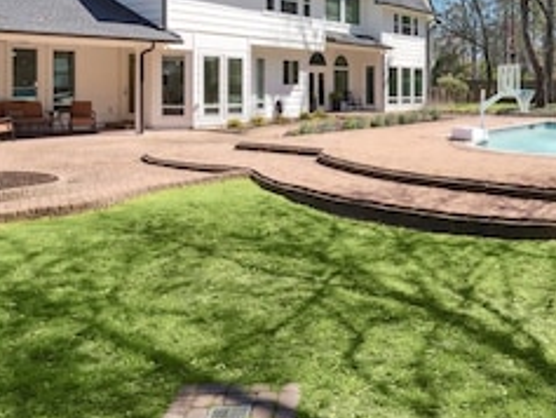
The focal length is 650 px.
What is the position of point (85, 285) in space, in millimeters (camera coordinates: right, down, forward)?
(-1641, 627, 5954)

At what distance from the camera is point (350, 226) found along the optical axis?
309 inches

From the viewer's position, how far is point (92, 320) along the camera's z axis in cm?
515

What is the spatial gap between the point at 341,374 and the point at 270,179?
631cm

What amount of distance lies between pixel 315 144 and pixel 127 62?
10.1 meters

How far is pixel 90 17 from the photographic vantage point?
18910 millimetres

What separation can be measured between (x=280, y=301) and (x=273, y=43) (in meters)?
19.2

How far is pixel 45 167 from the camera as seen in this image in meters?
12.2

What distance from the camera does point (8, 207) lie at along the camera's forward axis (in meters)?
8.60

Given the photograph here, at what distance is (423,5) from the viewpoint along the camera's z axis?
108ft

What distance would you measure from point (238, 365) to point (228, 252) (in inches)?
102

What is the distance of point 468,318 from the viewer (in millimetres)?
4903

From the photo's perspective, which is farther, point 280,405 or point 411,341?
point 411,341

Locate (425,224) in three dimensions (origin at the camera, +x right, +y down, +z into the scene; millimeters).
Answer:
(1763, 154, 7606)

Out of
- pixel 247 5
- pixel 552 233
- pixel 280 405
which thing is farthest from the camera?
pixel 247 5

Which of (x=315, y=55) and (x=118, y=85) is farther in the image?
(x=315, y=55)

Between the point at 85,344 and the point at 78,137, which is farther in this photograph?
the point at 78,137

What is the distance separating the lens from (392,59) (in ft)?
98.4

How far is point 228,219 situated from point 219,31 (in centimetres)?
1452

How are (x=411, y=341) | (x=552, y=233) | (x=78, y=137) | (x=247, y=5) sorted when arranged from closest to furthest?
(x=411, y=341) < (x=552, y=233) < (x=78, y=137) < (x=247, y=5)

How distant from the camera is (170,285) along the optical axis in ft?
19.3

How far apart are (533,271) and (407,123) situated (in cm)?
1565

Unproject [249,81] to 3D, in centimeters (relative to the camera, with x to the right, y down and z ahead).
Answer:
(-92, -458, 2279)
